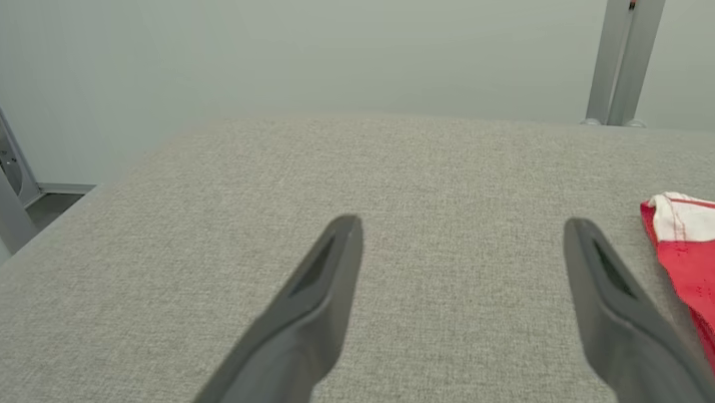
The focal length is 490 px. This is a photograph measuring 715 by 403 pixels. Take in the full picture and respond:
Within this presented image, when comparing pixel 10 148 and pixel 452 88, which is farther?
pixel 10 148

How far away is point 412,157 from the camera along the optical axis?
0.370 m

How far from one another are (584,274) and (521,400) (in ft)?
0.432

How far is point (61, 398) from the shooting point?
0.230 meters

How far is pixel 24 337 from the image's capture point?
0.266 m

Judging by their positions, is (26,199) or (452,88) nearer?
(452,88)

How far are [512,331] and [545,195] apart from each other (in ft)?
0.397

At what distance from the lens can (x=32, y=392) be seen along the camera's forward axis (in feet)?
0.772

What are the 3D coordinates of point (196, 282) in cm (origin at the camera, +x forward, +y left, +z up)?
(28.0, 8.5, -4.3)

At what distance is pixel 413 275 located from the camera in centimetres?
25.9

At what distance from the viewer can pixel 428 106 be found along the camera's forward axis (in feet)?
2.470

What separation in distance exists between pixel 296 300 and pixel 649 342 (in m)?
0.056

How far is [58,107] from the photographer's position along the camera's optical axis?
2.905 ft

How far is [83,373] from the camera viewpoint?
0.785 ft

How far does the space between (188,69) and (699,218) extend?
740mm

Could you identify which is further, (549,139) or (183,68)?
(183,68)

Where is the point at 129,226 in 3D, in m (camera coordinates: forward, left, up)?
(0.339, 0.143, -0.016)

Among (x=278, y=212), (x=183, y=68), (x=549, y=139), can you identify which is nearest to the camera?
(x=278, y=212)

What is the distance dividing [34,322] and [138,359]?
0.239ft

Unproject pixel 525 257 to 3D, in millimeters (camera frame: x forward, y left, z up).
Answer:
(261, -93, -31)

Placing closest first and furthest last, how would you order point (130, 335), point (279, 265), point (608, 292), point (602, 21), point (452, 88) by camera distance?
point (608, 292), point (130, 335), point (279, 265), point (602, 21), point (452, 88)

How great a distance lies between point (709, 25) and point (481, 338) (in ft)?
2.123

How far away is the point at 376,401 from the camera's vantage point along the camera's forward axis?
0.204 meters
